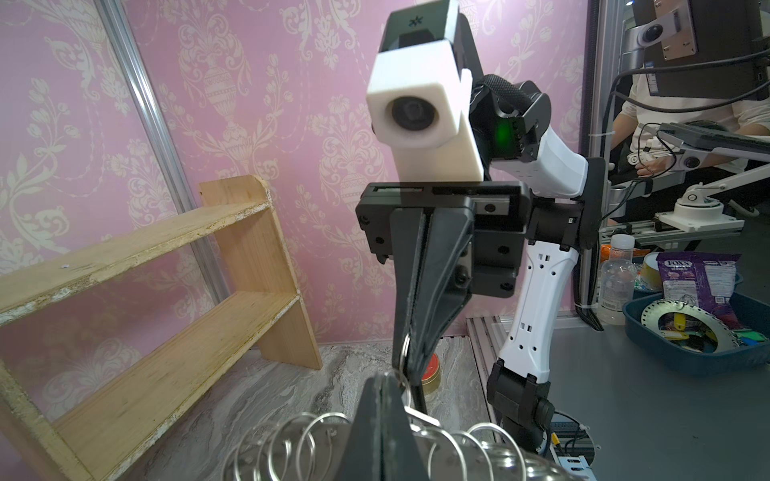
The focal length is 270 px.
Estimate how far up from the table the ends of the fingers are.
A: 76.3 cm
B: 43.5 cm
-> B
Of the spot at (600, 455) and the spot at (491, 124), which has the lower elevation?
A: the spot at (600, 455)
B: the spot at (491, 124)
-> A
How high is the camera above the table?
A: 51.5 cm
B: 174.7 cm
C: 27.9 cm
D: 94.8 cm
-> A
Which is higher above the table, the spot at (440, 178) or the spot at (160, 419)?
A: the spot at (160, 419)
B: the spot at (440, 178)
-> B
